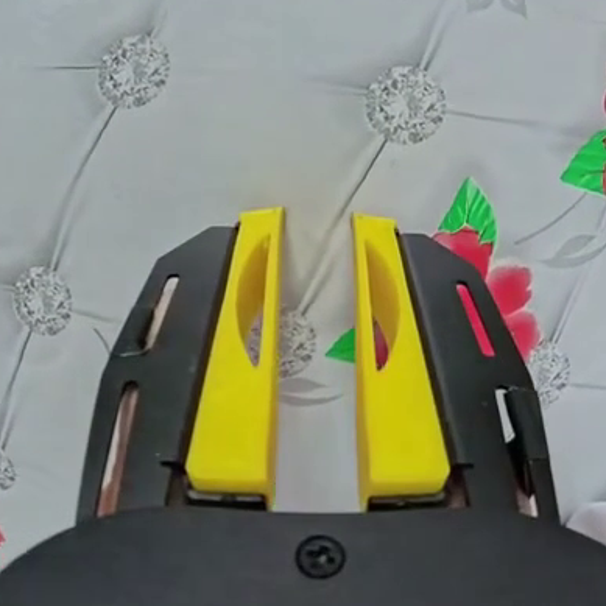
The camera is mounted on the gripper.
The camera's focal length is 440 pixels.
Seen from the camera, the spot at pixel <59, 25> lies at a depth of 19.2cm.
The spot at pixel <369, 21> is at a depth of 18.6cm.
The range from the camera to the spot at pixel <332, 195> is 20.8cm.
